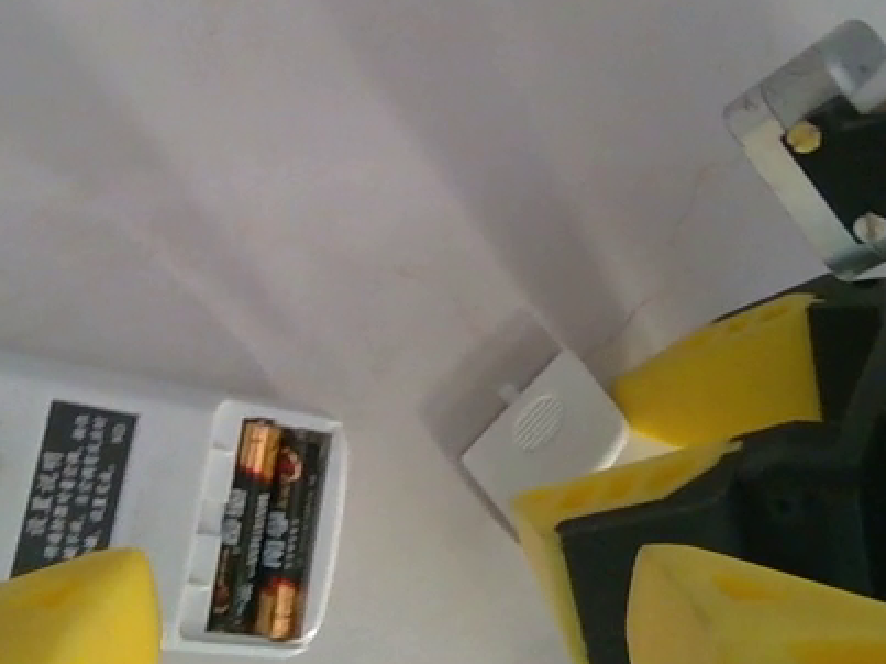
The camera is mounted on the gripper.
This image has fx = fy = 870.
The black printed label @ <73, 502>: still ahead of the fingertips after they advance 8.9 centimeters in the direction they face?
nope
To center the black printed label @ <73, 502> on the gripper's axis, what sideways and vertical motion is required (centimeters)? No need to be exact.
6 centimeters left / 4 centimeters down
